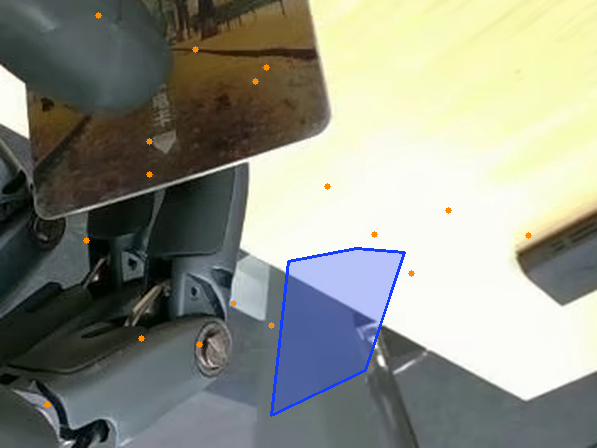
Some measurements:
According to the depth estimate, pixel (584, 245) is 0.391 metres from the camera.
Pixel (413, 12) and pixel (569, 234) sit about 0.179 metres from each other.
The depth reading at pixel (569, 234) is 0.395 metres.
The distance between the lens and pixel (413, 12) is 0.263 metres.
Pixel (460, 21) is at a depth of 0.271 metres.
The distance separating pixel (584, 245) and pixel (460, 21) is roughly 0.167 metres.
